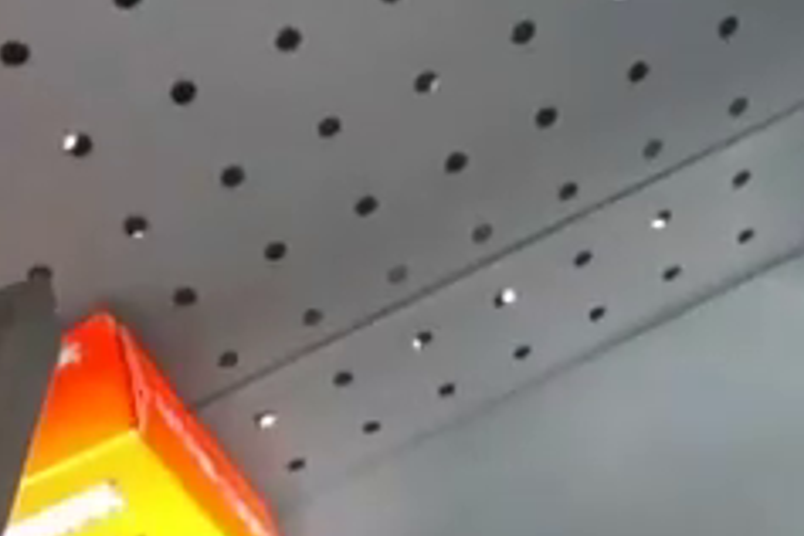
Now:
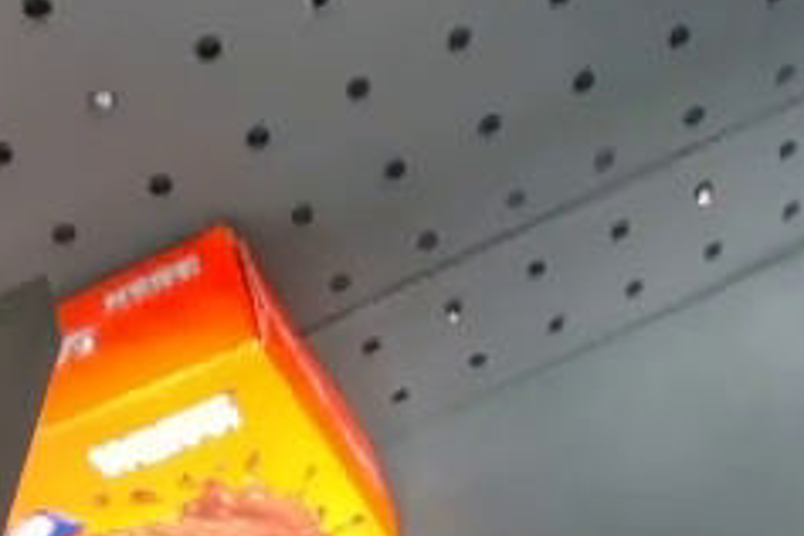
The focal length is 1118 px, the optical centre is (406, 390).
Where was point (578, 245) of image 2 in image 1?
[463, 314]
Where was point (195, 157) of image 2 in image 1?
[73, 246]
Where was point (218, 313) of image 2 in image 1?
[101, 400]
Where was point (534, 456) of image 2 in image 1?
[429, 519]
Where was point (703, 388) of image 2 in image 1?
[591, 448]
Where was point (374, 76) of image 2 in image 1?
[248, 163]
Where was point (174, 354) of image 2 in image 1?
[54, 442]
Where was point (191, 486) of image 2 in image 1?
out of view
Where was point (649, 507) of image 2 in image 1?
out of view
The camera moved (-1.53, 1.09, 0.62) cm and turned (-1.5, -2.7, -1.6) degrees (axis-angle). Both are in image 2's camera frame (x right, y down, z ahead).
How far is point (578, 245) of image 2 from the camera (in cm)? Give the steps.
In image 1: (463, 314)
Lens distortion: small
Corrected for the turn = (463, 314) rotated by (1.5, 2.7, 1.6) degrees = (519, 287)
Disparity in x = 519 - 578 = -59 px
Pixels from centre = 519 - 406 = 113 px
Depth = (focal length * move right - pixels from centre * move ahead) / disparity = (1118 * (-1.53) - 113 * 0.62) / (-59) = (-1710.54 - 70.06) / (-59) = -1780.6 / (-59) = 30.2 cm
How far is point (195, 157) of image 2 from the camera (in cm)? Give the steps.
In image 1: (73, 246)
Lens distortion: small
Corrected for the turn = (73, 246) rotated by (1.5, 2.7, 1.6) degrees = (133, 210)
Disparity in x = 133 - 195 = -62 px
Pixels from centre = 133 - 406 = -273 px
Depth = (focal length * move right - pixels from centre * move ahead) / disparity = (1118 * (-1.53) - (-273) * 0.62) / (-62) = (-1710.54 - (-169.26)) / (-62) = -1541.28 / (-62) = 24.9 cm
